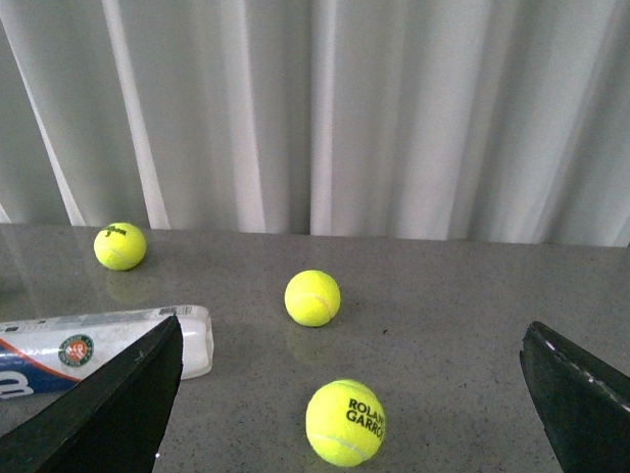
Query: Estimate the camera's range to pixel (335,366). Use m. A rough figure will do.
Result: I'd say 0.45 m.
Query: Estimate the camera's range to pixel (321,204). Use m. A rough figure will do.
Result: I'd say 0.68 m.
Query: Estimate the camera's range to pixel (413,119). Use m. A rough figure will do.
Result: I'd say 0.61 m.
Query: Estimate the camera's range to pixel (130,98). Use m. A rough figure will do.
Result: I'd say 0.57 m.
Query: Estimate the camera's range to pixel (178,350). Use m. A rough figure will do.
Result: I'd say 0.10 m.
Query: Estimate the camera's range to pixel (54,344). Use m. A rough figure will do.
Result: I'd say 0.38 m.
